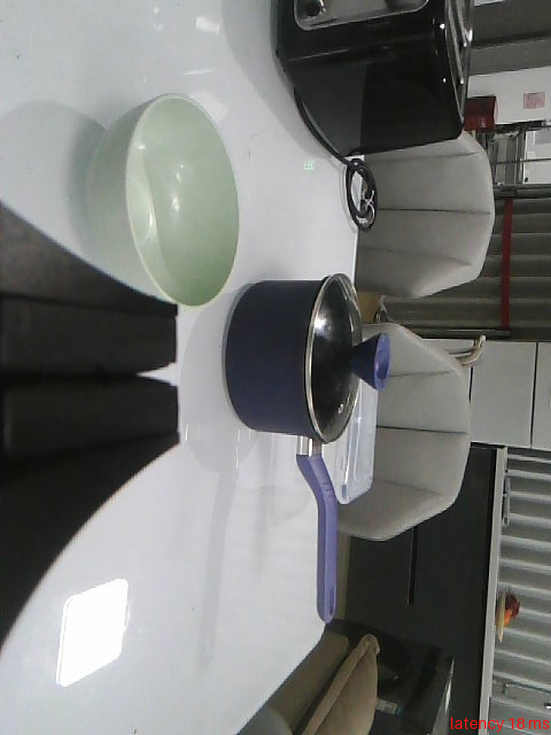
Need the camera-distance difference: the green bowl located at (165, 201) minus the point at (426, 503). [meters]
My estimate is -0.861 metres.

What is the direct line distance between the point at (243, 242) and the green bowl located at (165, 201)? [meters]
Close to 0.133 metres.

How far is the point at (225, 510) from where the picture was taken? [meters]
Depth: 0.563 metres.

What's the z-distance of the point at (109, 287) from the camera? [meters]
Somewhere near 0.089 metres.

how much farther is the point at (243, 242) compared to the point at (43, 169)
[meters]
Roughly 0.236 metres farther from the camera.

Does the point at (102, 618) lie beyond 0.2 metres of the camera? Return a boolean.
true

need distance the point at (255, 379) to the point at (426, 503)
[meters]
I'd say 0.912 metres.

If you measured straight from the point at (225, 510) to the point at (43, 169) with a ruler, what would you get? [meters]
0.355 metres

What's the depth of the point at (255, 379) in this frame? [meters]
0.526 metres or so.

